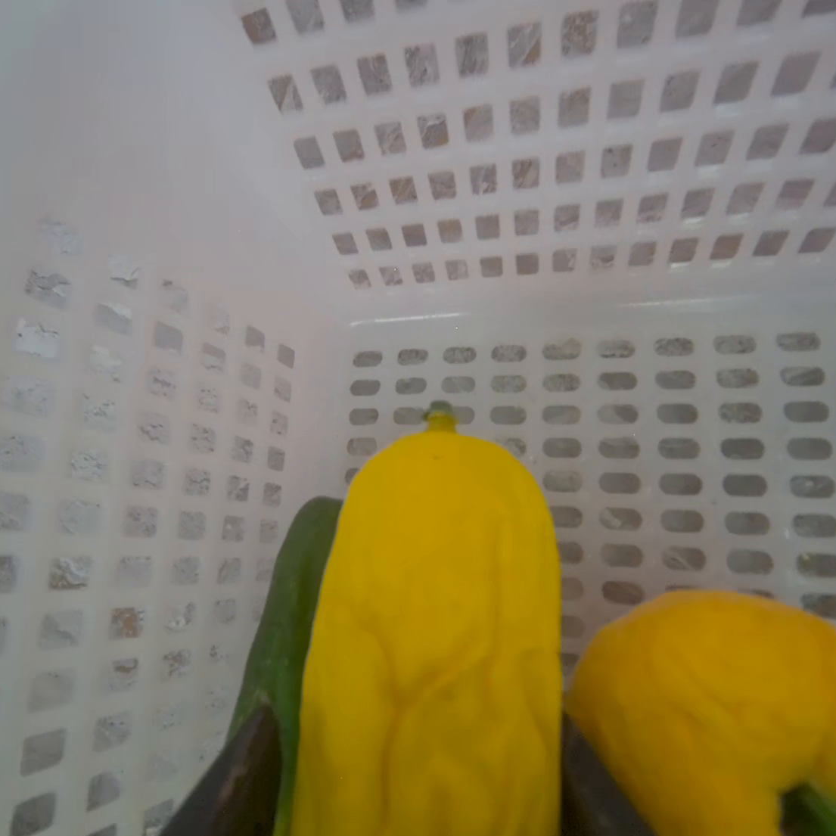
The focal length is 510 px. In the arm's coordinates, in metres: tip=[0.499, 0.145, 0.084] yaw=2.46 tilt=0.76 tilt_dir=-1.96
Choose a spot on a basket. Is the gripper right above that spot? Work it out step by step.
Basket: pixel (144, 197)
Spot straight below the gripper: (397, 733)
Gap right in the image: about -0.050 m
Gap up in the image: about 0.101 m
Image right, in the arm's axes = (cos(yaw), sin(yaw)) = (cos(2.46), sin(2.46)) = (-0.777, 0.630)
Image up, in the arm's axes = (-sin(yaw), cos(yaw)) = (-0.630, -0.777)
Move = gap right * image right + gap up * image up = -0.050 * (-0.777, 0.630) + 0.101 * (-0.630, -0.777) = (-0.025, -0.110) m
Target = tip + move = (0.499, 0.145) + (-0.025, -0.110) = (0.474, 0.035) m
Length of the move = sqrt((-0.025)^2 + (-0.110)^2) = 0.113 m
Lined up (within 0.02 m)? 0.113 >= 0.02, so no
